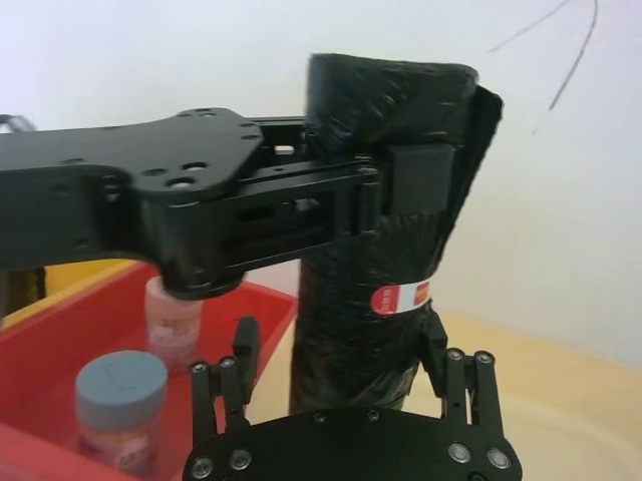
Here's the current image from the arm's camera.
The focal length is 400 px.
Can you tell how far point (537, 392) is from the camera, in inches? 16.2
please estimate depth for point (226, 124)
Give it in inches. 5.2
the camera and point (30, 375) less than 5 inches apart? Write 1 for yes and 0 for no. 0
